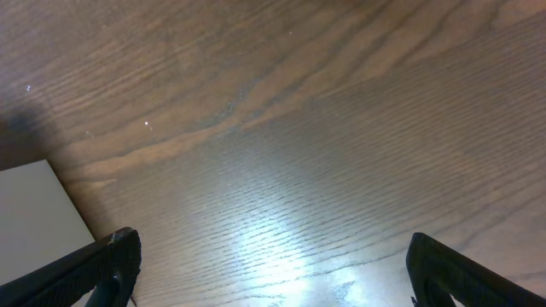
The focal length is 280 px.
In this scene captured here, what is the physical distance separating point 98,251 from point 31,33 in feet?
0.948

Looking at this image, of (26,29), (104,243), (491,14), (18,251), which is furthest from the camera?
(26,29)

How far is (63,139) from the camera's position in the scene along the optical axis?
27.8 cm

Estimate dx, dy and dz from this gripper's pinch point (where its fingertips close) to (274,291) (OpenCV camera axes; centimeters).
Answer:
(0.4, 11.1, 19.3)

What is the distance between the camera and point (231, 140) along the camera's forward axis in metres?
0.258

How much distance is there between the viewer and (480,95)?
0.226m

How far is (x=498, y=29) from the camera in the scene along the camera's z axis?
214 millimetres

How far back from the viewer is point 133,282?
92mm

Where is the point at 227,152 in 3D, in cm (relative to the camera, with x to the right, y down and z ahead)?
(-4.1, 0.0, 26.1)

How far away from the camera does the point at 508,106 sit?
22.5cm

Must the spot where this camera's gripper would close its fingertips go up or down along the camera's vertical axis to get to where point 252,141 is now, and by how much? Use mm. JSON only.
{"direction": "up", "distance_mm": 45}

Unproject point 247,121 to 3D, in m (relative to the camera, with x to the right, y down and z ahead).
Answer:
(-0.021, -0.028, 0.253)

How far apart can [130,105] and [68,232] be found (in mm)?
143

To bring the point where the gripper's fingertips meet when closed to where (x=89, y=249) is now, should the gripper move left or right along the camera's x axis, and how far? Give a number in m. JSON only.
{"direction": "left", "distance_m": 0.051}

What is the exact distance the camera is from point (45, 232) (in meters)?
0.256

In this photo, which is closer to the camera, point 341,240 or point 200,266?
point 341,240

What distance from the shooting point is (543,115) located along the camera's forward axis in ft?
0.734

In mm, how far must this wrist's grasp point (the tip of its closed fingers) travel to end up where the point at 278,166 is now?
165

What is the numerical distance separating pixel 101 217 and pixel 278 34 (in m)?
0.259

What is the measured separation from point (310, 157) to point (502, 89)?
16.4cm

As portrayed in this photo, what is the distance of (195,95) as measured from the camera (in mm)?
253

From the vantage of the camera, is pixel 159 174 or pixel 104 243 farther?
pixel 159 174

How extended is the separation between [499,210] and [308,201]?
0.555 ft

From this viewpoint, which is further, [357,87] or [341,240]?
[341,240]

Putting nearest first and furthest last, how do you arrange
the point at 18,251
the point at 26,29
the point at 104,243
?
1. the point at 104,243
2. the point at 18,251
3. the point at 26,29

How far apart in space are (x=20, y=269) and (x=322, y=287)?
0.881ft

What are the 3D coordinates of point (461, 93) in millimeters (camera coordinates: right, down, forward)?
(159, -49, 227)
